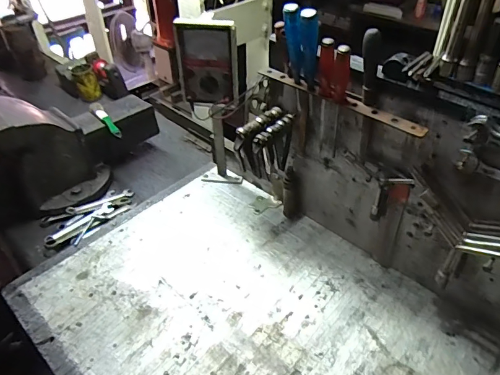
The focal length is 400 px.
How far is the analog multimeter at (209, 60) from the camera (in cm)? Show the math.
Opposite edges: (206, 20), (206, 103)
Actual size parallel to the image plane ≈ 17.1 cm
Size in the image = 103 − 20 = 83 px
Distance from the camera = focal length × actual size ÷ size in the image = 400 × 17.1 ÷ 83 = 82.4 cm
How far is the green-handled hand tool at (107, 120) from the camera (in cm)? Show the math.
Opposite edges: (90, 103), (122, 136)
Actual size parallel to the image plane ≈ 12.0 cm
Size in the image = √((122 − 90)² + (136 − 103)²) = 46 px
Distance from the camera = focal length × actual size ÷ size in the image = 400 × 12.0 ÷ 46 = 104.3 cm
